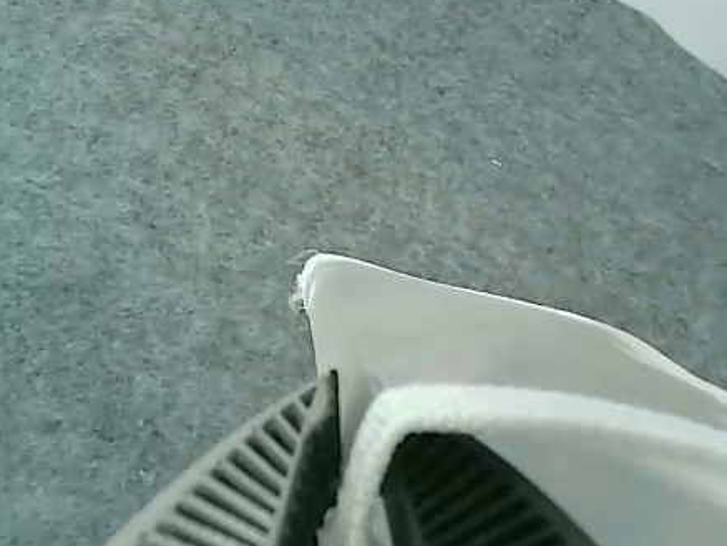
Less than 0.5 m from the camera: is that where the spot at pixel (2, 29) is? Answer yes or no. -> Yes
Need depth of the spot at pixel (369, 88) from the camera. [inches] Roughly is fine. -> 14
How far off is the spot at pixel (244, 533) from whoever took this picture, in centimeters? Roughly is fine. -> 9
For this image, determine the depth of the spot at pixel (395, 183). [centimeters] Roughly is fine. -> 33
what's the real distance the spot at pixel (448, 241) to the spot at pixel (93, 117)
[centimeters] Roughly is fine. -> 15
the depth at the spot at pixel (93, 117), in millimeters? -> 315
